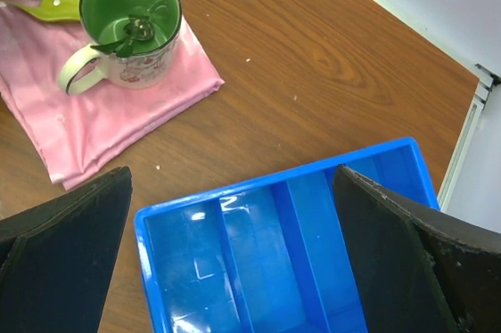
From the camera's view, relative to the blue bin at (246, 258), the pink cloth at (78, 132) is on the left.
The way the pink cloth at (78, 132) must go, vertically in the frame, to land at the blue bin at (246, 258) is down.
